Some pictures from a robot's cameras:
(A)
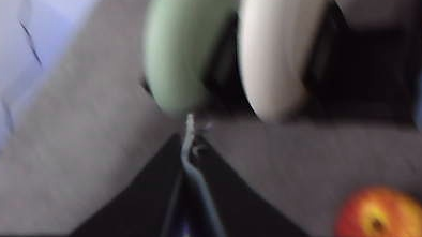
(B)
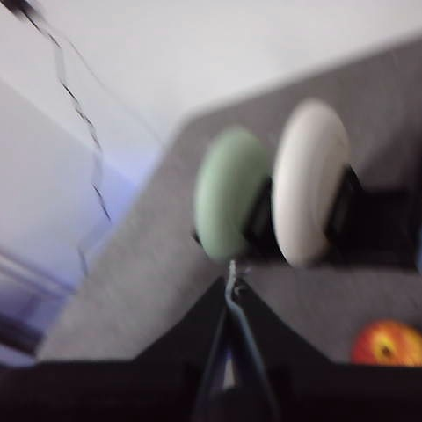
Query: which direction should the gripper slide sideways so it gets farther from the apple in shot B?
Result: left
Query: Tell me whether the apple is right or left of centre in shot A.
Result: right
